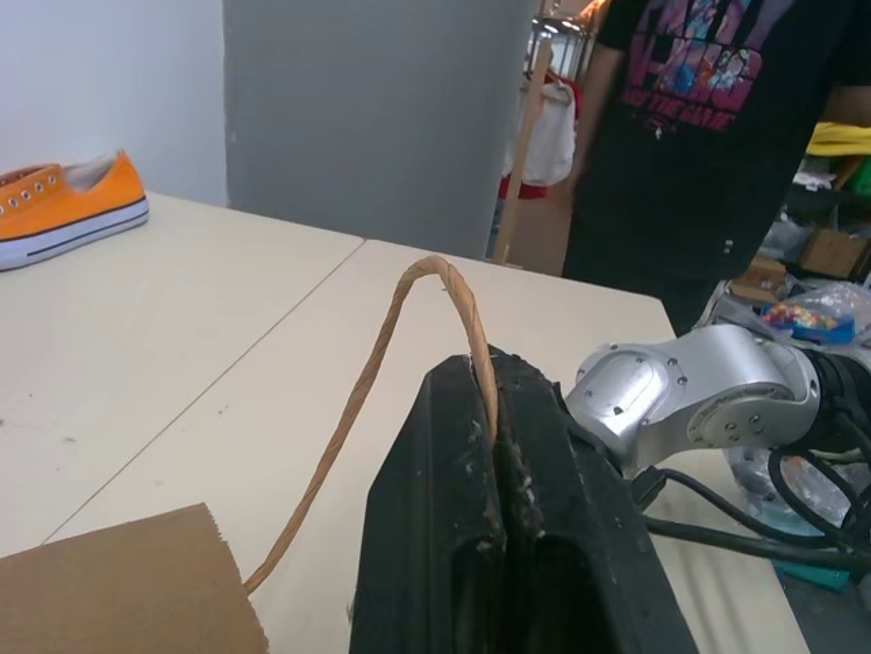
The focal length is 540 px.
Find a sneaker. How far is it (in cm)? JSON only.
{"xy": [56, 210], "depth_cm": 51.3}
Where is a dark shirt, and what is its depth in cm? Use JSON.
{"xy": [724, 85], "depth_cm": 83.2}
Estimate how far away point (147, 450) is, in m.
0.32
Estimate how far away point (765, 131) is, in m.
0.84
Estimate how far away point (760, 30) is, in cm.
80.3
